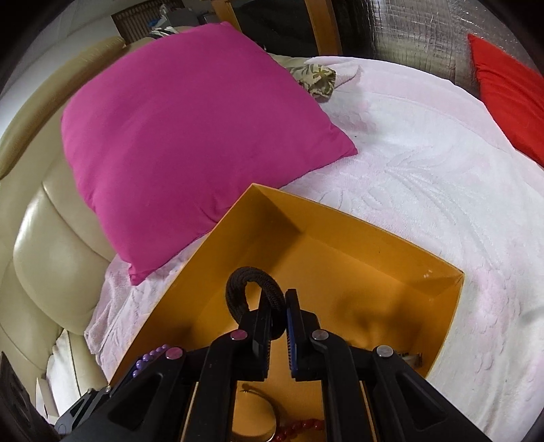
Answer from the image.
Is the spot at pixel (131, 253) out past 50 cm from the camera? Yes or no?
No.
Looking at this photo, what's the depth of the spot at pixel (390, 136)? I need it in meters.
Approximately 0.297 m.
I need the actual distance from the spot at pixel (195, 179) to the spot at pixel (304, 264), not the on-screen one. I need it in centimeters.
14.4 cm or so.
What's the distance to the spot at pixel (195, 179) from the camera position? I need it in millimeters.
206 mm from the camera.
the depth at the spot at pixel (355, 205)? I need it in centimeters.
Maybe 22.4 cm.
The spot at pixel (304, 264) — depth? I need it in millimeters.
About 201 mm.
